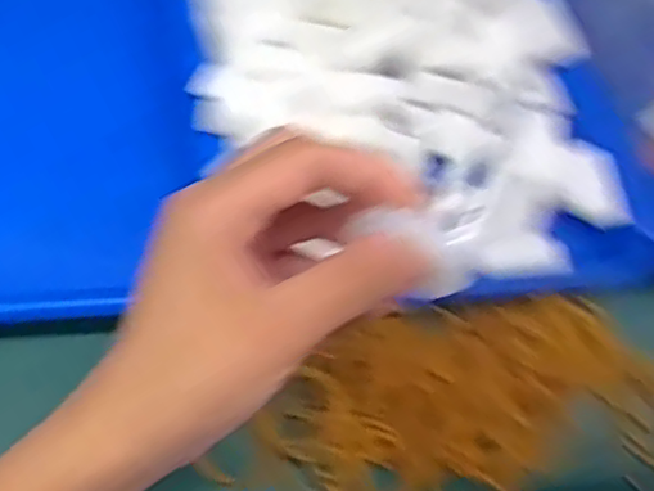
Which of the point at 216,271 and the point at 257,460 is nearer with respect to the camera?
the point at 216,271

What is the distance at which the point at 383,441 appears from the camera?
0.459m

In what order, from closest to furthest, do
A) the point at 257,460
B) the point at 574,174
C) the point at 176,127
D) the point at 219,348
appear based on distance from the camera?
the point at 219,348
the point at 257,460
the point at 176,127
the point at 574,174

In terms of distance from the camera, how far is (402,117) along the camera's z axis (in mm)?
520

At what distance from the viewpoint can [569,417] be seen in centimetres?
49.9

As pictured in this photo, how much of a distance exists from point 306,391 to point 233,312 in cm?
20.8

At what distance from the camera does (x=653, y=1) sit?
2.040 feet

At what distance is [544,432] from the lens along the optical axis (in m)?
0.488

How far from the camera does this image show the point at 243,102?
46.0cm

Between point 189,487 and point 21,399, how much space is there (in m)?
0.100

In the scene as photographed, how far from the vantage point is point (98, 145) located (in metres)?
0.484

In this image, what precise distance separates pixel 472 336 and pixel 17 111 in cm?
30.1

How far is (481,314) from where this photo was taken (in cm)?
49.5

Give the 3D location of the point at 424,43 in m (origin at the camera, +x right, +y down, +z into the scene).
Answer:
(0.058, -0.130, 0.533)

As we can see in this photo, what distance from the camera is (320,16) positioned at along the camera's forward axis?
518mm

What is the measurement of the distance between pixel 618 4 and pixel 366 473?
371 millimetres

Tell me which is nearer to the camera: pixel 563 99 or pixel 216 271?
pixel 216 271

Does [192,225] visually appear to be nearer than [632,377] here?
Yes

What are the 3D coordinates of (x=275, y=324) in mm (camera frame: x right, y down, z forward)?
(-18, 24, 255)

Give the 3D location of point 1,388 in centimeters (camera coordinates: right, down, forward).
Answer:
(-17.5, 8.0, 41.4)

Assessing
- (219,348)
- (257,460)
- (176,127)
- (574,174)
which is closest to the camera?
(219,348)

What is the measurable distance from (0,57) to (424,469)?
0.346 m

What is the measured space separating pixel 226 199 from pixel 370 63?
28.7 centimetres
